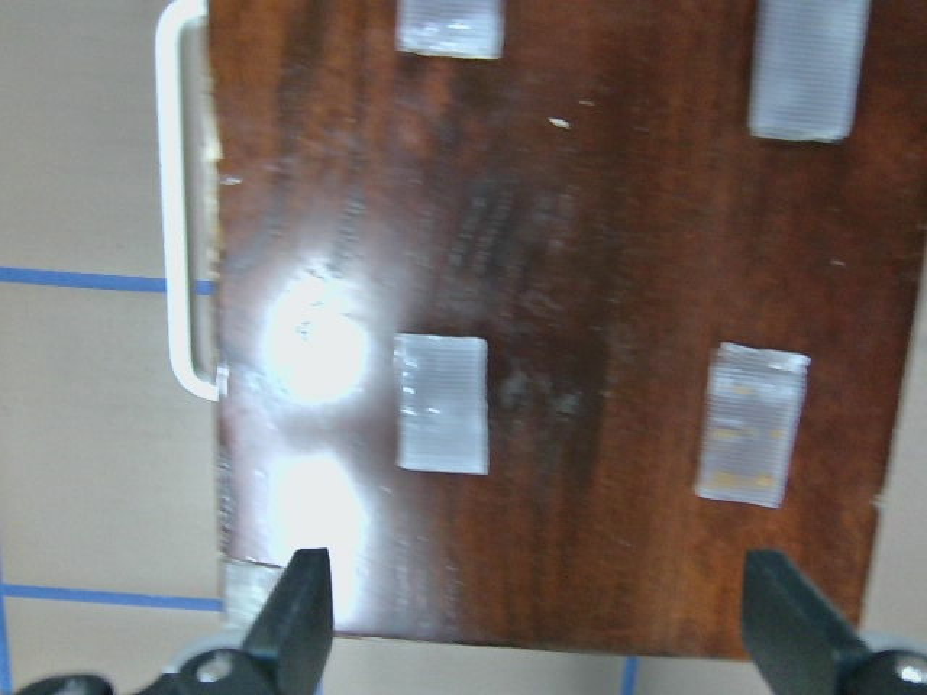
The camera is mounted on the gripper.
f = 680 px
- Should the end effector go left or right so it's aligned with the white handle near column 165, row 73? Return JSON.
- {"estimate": "left"}
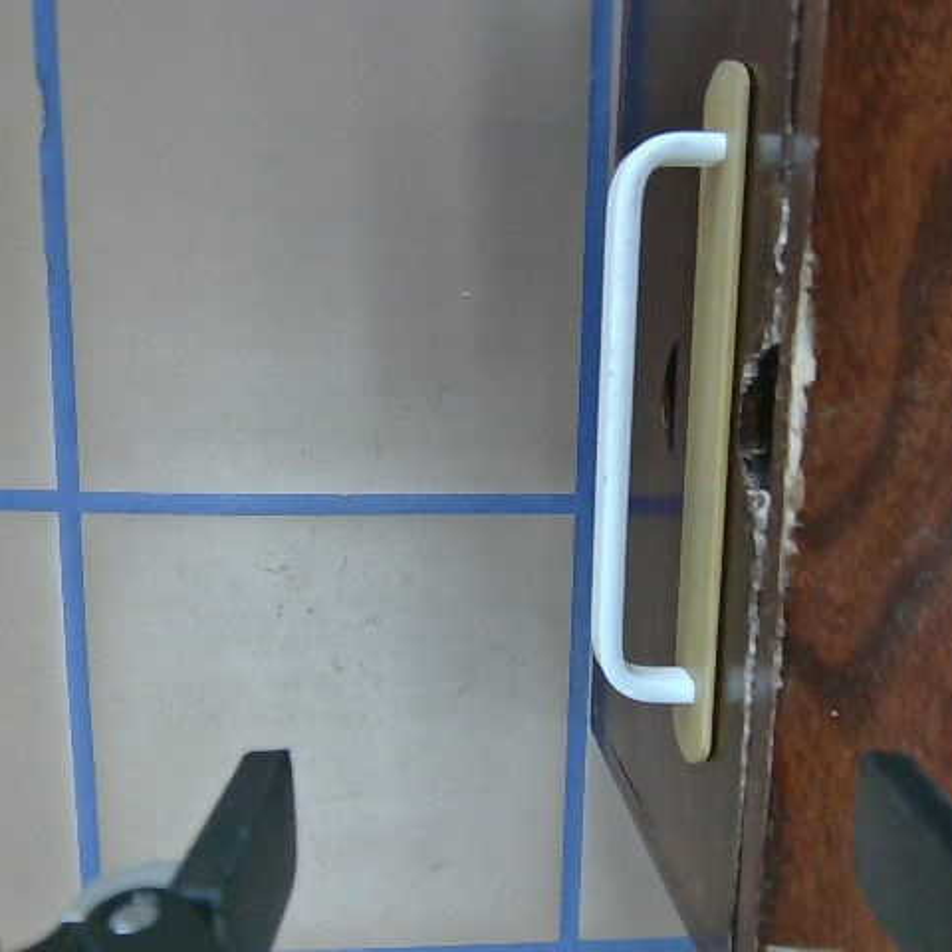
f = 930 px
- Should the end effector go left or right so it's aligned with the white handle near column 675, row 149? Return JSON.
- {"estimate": "right"}
